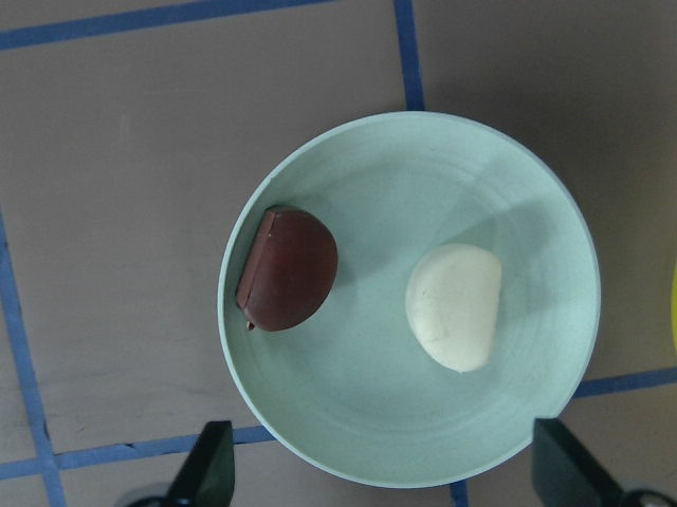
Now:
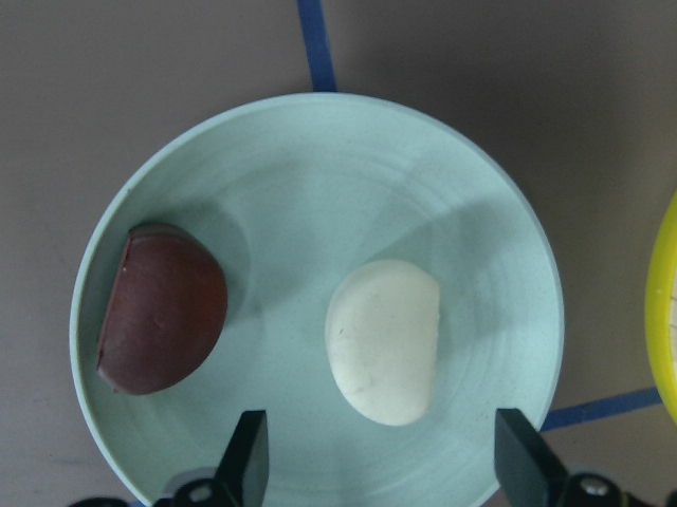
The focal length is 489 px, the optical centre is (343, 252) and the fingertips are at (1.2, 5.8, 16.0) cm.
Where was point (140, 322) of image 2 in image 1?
[278, 275]
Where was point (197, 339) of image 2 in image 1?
[315, 292]
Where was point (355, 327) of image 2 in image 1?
[435, 289]
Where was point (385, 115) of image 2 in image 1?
[464, 130]
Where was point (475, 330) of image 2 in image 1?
[526, 306]
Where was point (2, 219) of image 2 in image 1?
[166, 198]
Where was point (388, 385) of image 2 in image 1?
[458, 336]
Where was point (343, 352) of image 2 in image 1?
[424, 308]
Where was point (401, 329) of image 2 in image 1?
[470, 293]
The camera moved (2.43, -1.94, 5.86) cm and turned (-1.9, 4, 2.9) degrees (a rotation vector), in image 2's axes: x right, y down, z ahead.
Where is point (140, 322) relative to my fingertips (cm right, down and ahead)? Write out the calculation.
In image 1: (278, 275)
Lens distortion: small
Without the rotation = (278, 275) rotated by (1.9, -4, -2.9) degrees = (244, 263)
Parallax in x = 244 - 140 = 104 px
Pixels from centre = 244 - 343 = -99 px
Depth = (focal length * move right - pixels from centre * move ahead) / parallax = (489 * 2.43 - (-99) * 5.86) / 104 = (1188.27 - (-580.14)) / 104 = 1768.41 / 104 = 17.0 cm
Right of the camera = (x - centre x) * depth / focal length = (140 - 343) * 17.0 / 489 = -7.1 cm
Down from the camera = (y - centre y) * depth / focal length = (322 - 252) * 17.0 / 489 = 2.4 cm
Offset = (right, down, depth) - fingertips = (-7.1, 2.4, 17.0) - (1.2, 5.8, 16.0) = (-8.3, -3.4, 1.0) cm
Between the fingers? no
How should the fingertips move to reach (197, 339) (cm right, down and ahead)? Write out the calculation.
In image 1: (315, 292)
Lens distortion: small
Without the rotation = (315, 292) rotated by (1.9, -4, -2.9) degrees = (282, 278)
Parallax in x = 282 - 197 = 85 px
Pixels from centre = 282 - 343 = -61 px
Depth = (focal length * move right - pixels from centre * move ahead) / parallax = (489 * 2.43 - (-61) * 5.86) / 85 = (1188.27 - (-357.46)) / 85 = 1545.73 / 85 = 18.2 cm
Right of the camera = (x - centre x) * depth / focal length = (197 - 343) * 18.2 / 489 = -5.4 cm
Down from the camera = (y - centre y) * depth / focal length = (339 - 252) * 18.2 / 489 = 3.2 cm
Offset = (right, down, depth) - fingertips = (-5.4, 3.2, 18.2) - (1.2, 5.8, 16.0) = (-6.6, -2.6, 2.2) cm
Between the fingers? no
